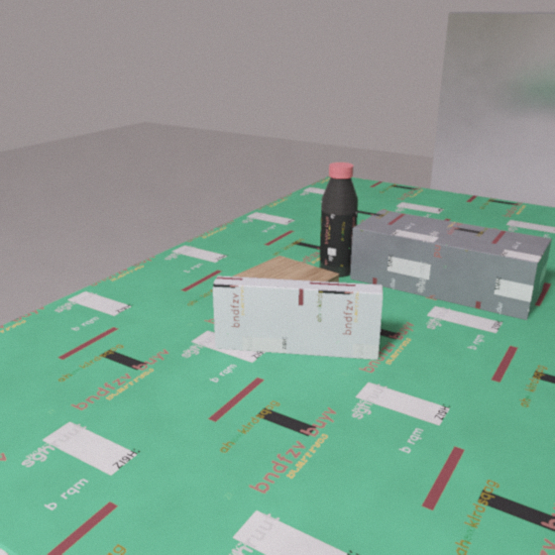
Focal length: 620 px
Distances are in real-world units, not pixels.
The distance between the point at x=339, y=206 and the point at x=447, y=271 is 15.3cm.
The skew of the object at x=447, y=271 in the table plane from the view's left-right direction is 31°.
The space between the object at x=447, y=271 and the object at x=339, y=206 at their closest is 0.5cm.
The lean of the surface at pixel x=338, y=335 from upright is 0°.
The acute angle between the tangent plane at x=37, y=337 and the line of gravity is 90°.
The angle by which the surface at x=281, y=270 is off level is 0°.
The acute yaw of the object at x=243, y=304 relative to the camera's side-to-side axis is 8°.
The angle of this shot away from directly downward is 66°.
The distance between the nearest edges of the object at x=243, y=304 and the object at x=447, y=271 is 14.8cm.
